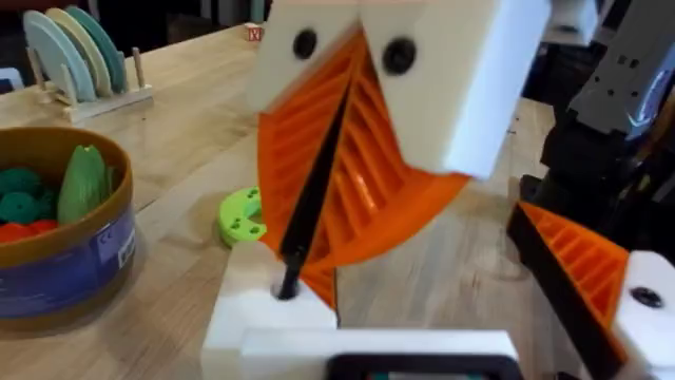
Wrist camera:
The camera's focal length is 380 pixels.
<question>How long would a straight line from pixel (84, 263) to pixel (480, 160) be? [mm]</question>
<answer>255</answer>
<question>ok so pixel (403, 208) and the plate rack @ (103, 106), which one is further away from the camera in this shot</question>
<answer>plate rack @ (103, 106)</answer>
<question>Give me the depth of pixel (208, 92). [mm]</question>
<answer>633</answer>
